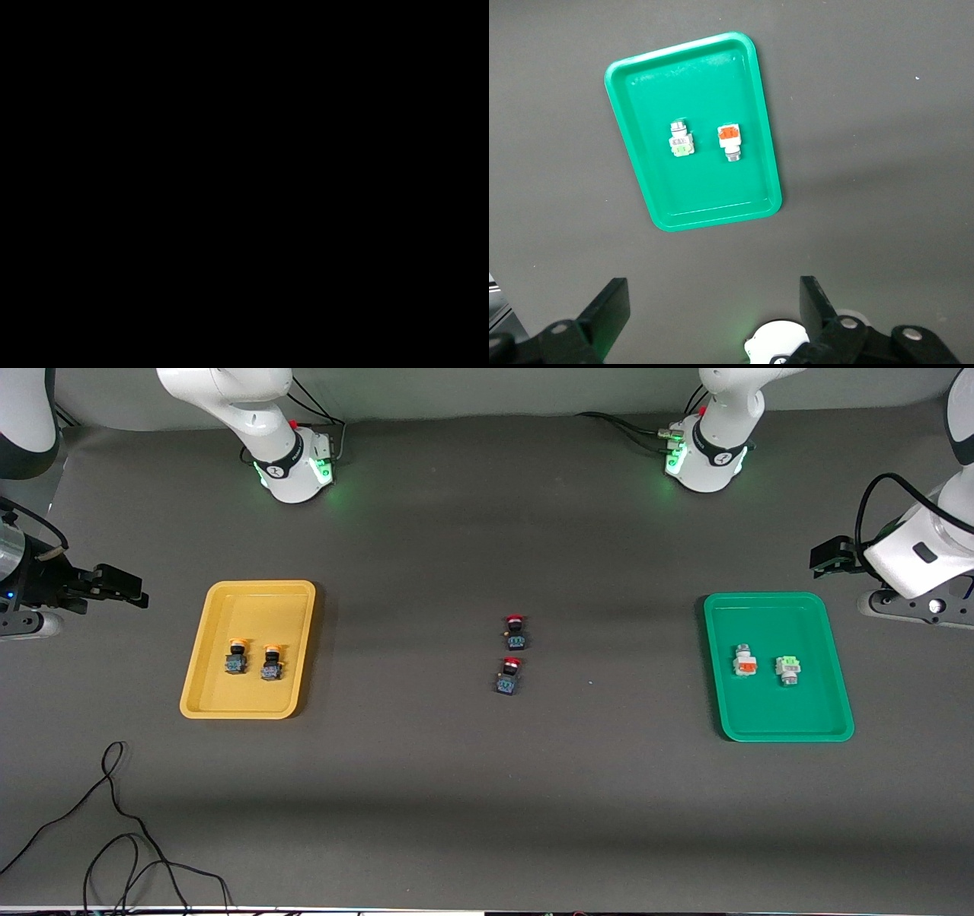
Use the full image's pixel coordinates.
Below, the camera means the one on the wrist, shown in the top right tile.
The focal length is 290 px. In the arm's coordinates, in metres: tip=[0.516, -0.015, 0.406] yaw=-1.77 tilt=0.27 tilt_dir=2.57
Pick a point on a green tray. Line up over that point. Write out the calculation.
Green tray: pixel (754, 121)
Going straight down, the gripper lands at: (749, 145)
Offset right in the image ≈ 0.010 m
Offset up in the image ≈ 0.045 m
Image right, in the arm's axes = (cos(yaw), sin(yaw)) = (cos(-1.77), sin(-1.77)) = (-0.198, -0.980)
Image up, in the arm's axes = (-sin(yaw), cos(yaw)) = (0.980, -0.198)
Move = offset right * image right + offset up * image up = 0.010 * (-0.198, -0.980) + 0.045 * (0.980, -0.198) = (0.042, -0.019) m
Goal = tip + move = (0.516, -0.015) + (0.042, -0.019) = (0.558, -0.034) m
Distance to move = sqrt(0.042^2 + (-0.019)^2) = 0.046 m
Lined up before moving (within 0.02 m)? 0.046 >= 0.02, so no
